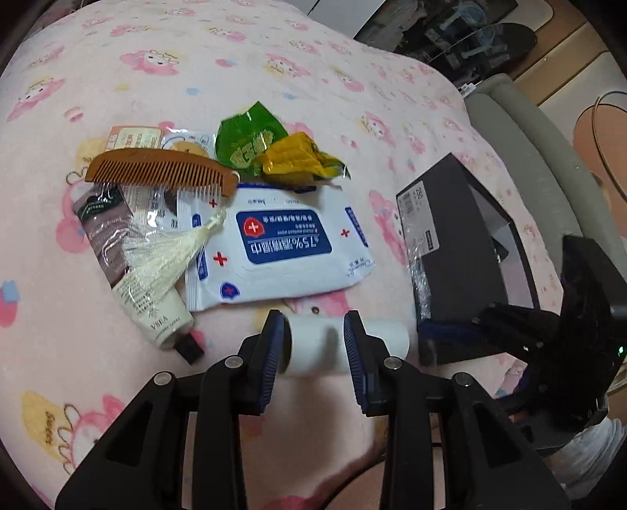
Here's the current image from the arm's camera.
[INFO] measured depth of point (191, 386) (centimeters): 7
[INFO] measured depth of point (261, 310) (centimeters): 14
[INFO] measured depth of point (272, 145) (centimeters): 17
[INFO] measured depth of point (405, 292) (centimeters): 20
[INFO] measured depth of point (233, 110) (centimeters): 17
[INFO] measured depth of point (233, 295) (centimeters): 12
